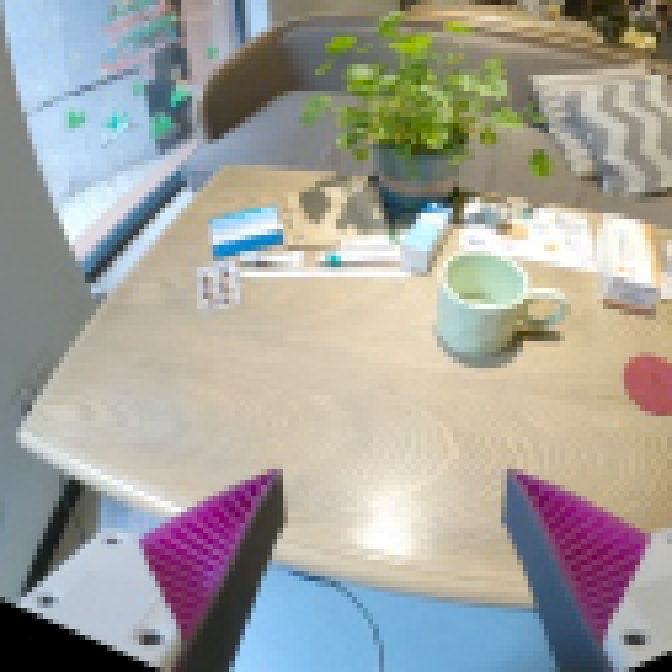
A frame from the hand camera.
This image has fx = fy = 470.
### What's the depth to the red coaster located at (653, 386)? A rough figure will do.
46 centimetres

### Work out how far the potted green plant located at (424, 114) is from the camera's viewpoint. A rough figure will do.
56 centimetres

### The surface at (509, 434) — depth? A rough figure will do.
45 centimetres

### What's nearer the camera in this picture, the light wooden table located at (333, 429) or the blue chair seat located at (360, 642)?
the light wooden table

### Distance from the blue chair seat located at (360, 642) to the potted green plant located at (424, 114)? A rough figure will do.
104 centimetres

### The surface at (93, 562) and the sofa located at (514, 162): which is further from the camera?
the sofa located at (514, 162)

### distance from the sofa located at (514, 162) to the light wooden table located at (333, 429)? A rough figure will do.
110 centimetres

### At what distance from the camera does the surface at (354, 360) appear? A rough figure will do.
53 centimetres

